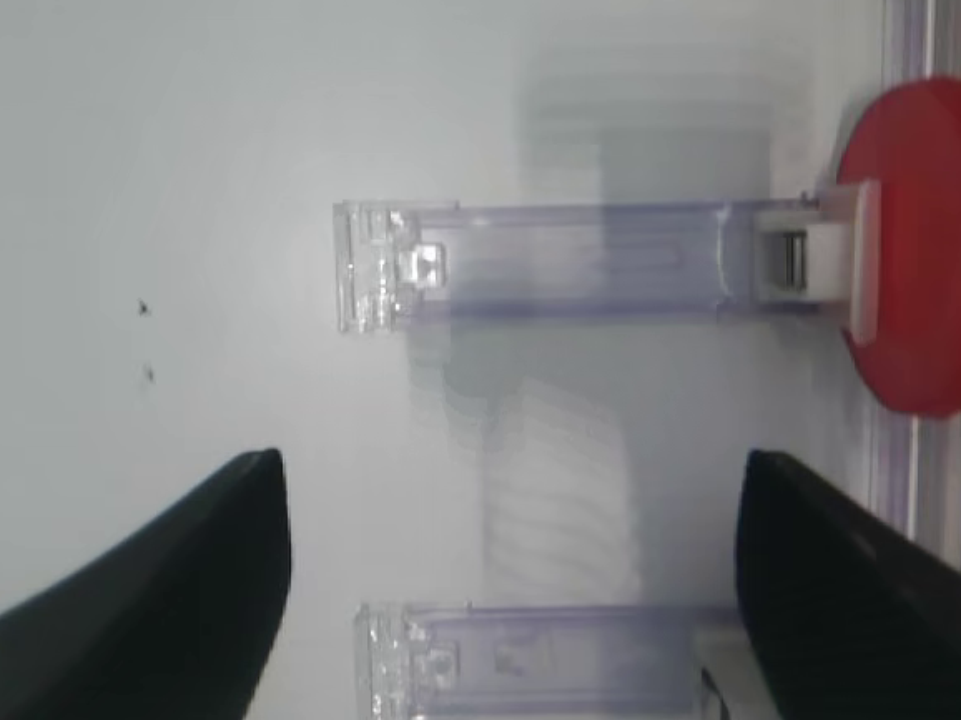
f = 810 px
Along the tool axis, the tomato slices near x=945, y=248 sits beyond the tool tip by 0.068 m.
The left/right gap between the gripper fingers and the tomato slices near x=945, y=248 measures 0.096 m right.
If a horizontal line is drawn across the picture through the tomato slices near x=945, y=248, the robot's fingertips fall below it.
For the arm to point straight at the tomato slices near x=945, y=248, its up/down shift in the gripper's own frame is 0.014 m up.
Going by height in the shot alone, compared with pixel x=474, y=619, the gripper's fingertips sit higher.
